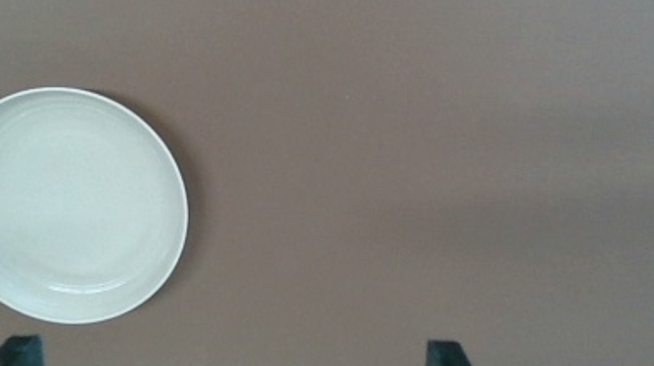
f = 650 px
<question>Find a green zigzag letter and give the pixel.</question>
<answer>This image doesn't seem to have a green zigzag letter in it.</answer>
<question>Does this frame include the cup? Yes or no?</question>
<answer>no</answer>
